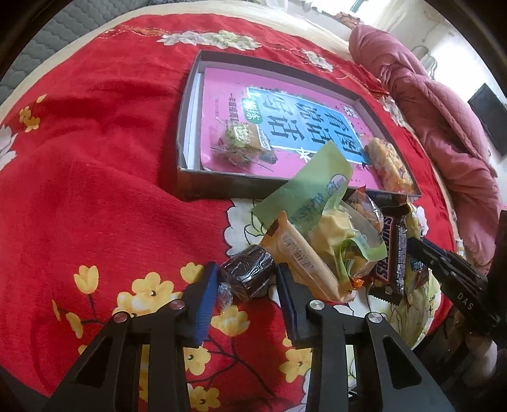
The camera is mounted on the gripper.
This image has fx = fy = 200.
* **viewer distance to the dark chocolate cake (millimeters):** 107
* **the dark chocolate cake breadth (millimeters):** 32
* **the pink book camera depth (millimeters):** 193
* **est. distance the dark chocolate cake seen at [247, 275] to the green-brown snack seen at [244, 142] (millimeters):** 90
